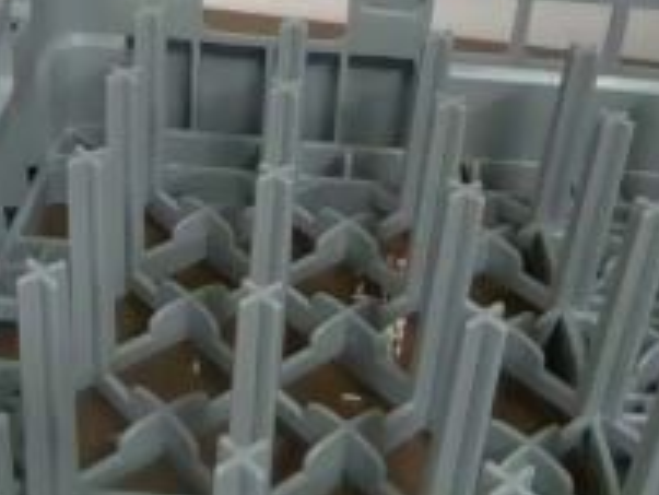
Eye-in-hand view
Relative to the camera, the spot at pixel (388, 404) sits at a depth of 348mm.
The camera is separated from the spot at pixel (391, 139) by 459mm.
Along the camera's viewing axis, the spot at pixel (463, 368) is 267mm out.
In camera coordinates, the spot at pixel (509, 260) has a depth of 409mm.
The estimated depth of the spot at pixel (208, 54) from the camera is 446mm.
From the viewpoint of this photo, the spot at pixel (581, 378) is 348mm away.
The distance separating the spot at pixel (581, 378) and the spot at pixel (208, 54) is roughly 204mm.
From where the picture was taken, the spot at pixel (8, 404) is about 322mm away.
